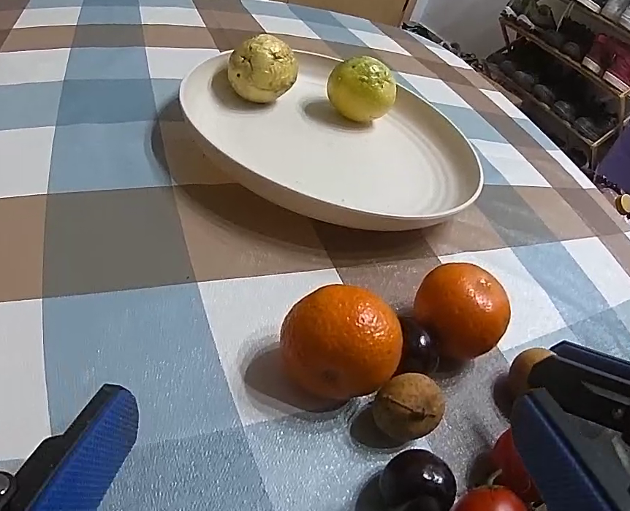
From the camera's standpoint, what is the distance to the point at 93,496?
8.0 cm

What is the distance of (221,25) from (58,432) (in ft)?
1.584

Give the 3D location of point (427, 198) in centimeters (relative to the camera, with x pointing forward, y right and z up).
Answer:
(32.0, 8.2, 4.2)

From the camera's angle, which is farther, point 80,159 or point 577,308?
point 577,308

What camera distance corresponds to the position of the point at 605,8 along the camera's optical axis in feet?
4.425

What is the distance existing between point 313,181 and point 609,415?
0.725 feet

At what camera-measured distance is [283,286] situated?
0.747ft

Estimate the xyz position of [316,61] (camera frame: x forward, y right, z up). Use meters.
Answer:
(0.393, 0.000, 0.181)

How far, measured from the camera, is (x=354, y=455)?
17.3 centimetres

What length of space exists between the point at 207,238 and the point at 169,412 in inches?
4.00

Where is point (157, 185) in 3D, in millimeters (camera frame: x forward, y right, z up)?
(253, -93, 41)

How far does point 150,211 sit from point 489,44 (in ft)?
9.072

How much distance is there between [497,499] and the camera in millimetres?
144

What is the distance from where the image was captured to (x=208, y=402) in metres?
0.172

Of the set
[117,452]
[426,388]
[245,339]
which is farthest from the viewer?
[245,339]

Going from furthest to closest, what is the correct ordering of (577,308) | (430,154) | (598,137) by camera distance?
(598,137), (430,154), (577,308)

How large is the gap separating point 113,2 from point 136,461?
1.815ft

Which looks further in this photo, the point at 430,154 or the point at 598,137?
the point at 598,137

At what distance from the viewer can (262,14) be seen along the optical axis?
0.552 m

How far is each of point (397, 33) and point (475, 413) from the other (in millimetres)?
661

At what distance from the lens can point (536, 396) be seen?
9.8 cm

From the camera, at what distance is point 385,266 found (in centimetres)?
26.2
